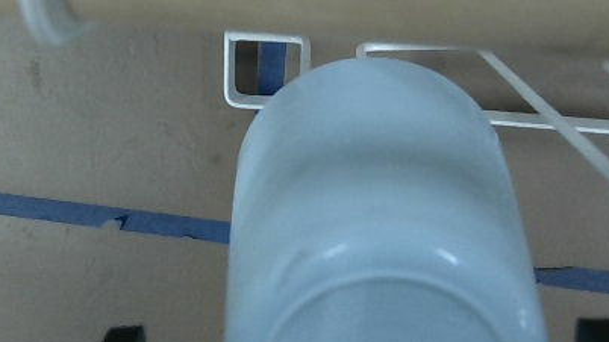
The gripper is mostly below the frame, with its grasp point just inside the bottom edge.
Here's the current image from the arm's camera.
what's the side-to-side gap from the fingers to the cup at (387,327)

Right 0.2 centimeters

How much up or down, in end-effector terms, separates the jaws' aim from the cup at (387,327)?

Up 2.2 centimeters

